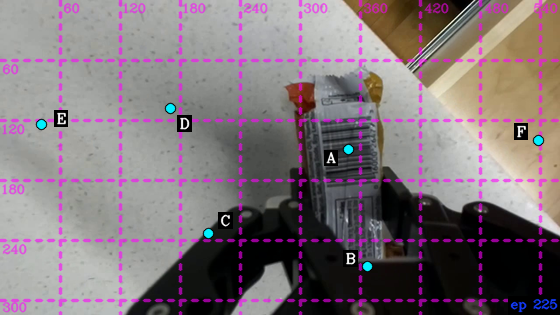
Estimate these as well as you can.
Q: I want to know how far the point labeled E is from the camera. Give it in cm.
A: about 22.1 cm
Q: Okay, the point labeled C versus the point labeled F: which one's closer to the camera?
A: the point labeled C
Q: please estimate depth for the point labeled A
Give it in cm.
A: about 15.4 cm
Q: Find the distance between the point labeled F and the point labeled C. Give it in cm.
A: about 38.1 cm
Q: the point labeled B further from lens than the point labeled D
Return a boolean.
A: false
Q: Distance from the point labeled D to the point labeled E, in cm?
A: about 9.4 cm
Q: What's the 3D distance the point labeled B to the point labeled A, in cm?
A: about 7.0 cm
